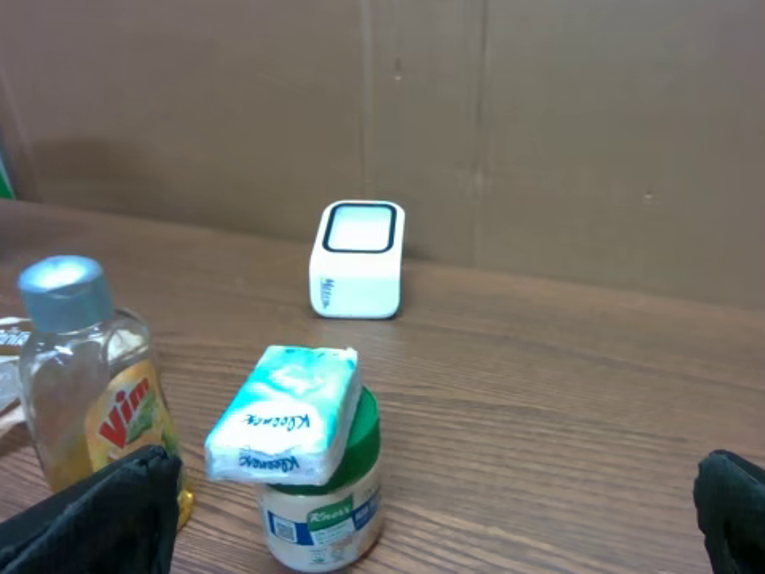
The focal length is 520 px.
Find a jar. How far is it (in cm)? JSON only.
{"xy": [321, 518], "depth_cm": 25.0}
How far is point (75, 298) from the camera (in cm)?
22.4
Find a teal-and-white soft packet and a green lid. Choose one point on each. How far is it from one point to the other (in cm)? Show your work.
Teal-and-white soft packet: at (279, 436), depth ≈ 21.2 cm
Green lid: at (364, 437), depth ≈ 25.0 cm
Offset in the image plane ≈ 3.1 cm
Depth offset = 25.0 - 21.2 = 3.8 cm
Straight-line distance = √(offset in the image plane² + depth offset²) = √(3.1² + 3.8²) = 4.9 cm
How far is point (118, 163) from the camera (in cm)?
78.7
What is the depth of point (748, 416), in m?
0.403
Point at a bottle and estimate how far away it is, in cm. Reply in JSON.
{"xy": [94, 404], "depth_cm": 23.6}
